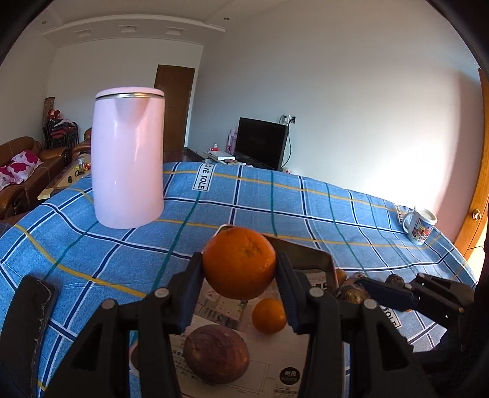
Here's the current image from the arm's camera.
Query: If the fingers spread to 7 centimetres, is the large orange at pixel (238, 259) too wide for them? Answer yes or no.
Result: No
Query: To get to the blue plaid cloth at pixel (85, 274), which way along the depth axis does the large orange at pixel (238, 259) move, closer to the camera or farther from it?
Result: farther
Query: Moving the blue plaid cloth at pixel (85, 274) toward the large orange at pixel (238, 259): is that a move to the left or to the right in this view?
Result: right
